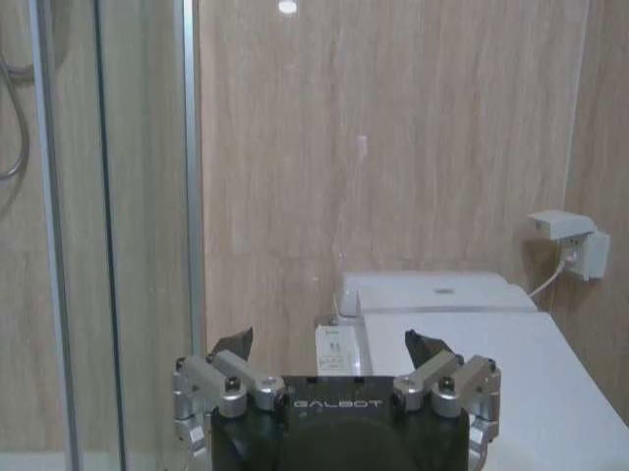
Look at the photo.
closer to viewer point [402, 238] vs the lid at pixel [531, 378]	The lid at pixel [531, 378].
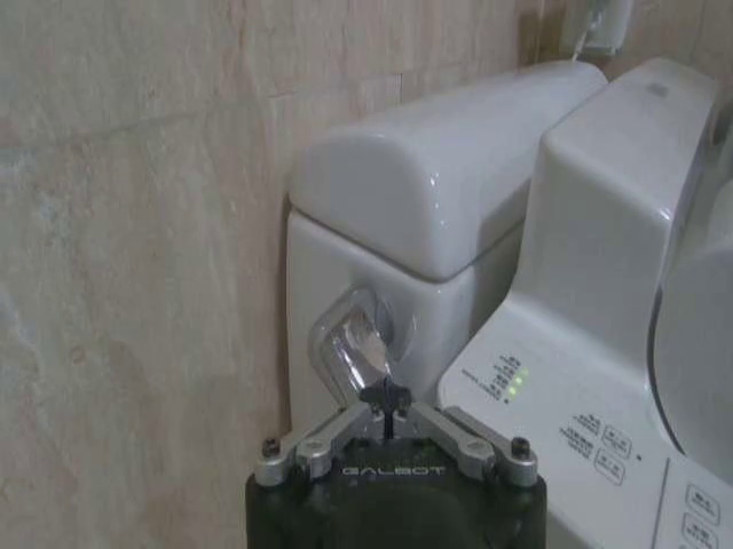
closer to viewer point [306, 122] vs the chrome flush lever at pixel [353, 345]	The chrome flush lever at pixel [353, 345].
